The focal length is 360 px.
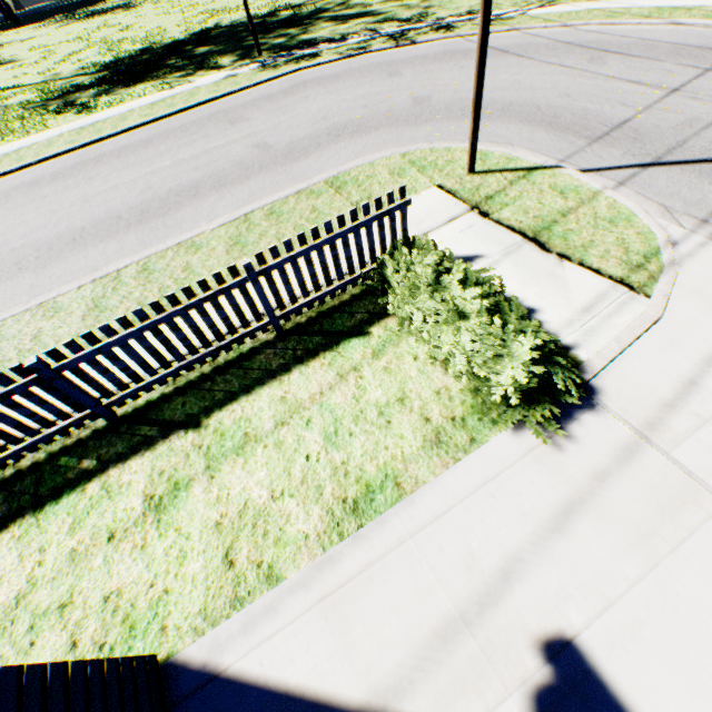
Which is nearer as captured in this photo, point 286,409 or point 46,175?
point 286,409

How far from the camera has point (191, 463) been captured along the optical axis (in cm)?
423

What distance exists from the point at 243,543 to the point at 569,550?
305cm

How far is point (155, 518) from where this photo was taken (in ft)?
12.8

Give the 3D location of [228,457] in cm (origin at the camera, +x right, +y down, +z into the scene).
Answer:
(-150, 120, 420)

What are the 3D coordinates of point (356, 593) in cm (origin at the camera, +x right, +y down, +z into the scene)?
(0, 212, 318)

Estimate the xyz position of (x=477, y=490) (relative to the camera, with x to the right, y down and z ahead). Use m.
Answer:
(1.21, 1.34, 3.55)

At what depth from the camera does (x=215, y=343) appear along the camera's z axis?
17.2ft

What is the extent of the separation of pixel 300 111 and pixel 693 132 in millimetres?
9714

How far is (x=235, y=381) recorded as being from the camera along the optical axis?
4891 millimetres

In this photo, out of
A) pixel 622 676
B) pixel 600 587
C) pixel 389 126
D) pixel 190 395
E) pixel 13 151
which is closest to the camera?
pixel 622 676

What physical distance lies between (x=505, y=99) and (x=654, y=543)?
33.7 feet

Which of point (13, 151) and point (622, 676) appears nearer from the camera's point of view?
point (622, 676)

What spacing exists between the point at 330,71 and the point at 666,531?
1602 centimetres

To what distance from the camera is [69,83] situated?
19297 millimetres

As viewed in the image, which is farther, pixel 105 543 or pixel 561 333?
pixel 561 333

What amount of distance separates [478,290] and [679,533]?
290 cm

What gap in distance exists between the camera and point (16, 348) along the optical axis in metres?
5.90

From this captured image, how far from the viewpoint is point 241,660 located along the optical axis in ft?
9.90

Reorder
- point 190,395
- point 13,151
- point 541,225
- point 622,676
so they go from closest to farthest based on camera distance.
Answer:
point 622,676 → point 190,395 → point 541,225 → point 13,151

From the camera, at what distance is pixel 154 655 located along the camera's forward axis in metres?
3.09

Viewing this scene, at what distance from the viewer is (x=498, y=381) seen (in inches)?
149

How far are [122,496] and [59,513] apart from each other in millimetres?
753
